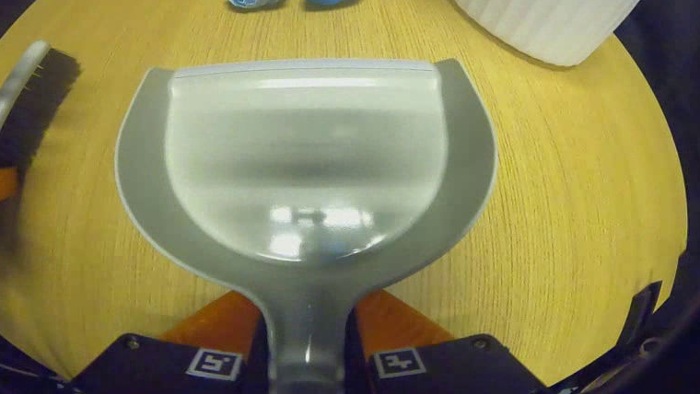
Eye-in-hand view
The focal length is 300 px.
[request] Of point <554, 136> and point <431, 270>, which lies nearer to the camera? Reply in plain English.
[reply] That would be point <431, 270>.
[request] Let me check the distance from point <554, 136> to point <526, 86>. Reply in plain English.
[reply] They're about 5.2 cm apart.
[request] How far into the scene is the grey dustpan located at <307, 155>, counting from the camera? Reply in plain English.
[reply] 15.5 cm or so.
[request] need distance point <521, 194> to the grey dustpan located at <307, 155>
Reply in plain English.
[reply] About 13.9 cm apart.
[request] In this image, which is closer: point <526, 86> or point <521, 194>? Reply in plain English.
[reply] It's point <521, 194>.
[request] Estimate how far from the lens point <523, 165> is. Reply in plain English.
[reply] 17.6 cm, roughly.
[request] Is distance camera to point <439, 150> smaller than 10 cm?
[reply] No.
